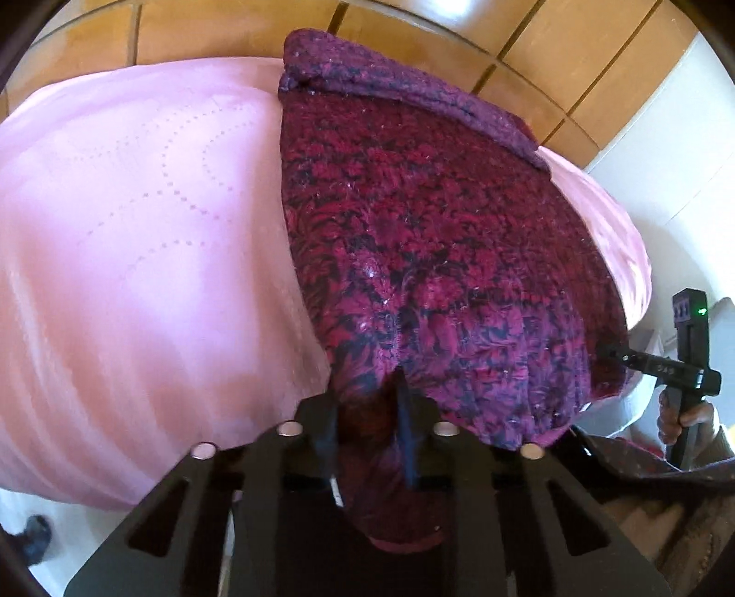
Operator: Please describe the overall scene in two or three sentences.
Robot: A wide-angle view shows a bed with a pink covering and a dark maroon patterned fabric spread across it. Black gripper jaws reach in from the bottom edge, and at the right a hand holds another black device. Glossy brown panels stand behind the bed, next to a white wall.
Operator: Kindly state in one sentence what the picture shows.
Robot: The picture shows a black gripper at a bed on which a dark maroon patterned fabric lies over a pink covering, with a hand holding a black device at the right.
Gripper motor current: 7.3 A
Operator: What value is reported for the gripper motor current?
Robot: The reported gripper motor current is 7.3 A.
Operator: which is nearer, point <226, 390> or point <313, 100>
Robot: point <226, 390>
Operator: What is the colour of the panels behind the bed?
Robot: Glossy orange-brown
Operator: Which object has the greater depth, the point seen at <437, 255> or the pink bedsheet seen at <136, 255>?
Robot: the point seen at <437, 255>
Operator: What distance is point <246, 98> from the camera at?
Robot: 22.4 cm
